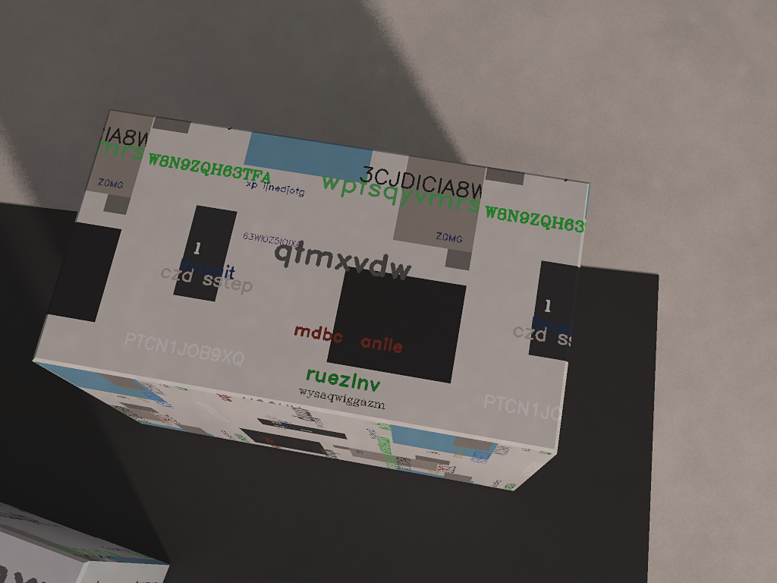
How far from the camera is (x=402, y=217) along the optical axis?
0.703 ft

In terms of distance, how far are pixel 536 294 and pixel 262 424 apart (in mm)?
82

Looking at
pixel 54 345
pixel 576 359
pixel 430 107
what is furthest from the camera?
pixel 430 107

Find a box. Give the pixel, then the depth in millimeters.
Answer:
(322, 297), 209 millimeters

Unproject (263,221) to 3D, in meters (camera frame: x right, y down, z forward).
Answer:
(-0.030, -0.017, 0.215)

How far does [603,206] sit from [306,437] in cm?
13.4

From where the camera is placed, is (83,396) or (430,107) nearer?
(83,396)

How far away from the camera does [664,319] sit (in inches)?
11.73

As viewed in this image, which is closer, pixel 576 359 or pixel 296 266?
pixel 296 266

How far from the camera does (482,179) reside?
217 mm

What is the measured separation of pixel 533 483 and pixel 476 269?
0.101 m

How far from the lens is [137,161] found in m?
0.221

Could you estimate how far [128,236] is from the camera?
0.704 ft

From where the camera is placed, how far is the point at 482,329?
0.206 m

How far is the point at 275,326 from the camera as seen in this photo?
207mm

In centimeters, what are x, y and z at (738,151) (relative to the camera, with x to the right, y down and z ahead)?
(12.2, -4.9, 31.6)

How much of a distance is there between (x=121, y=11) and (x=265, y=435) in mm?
179

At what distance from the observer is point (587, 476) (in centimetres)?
28.3
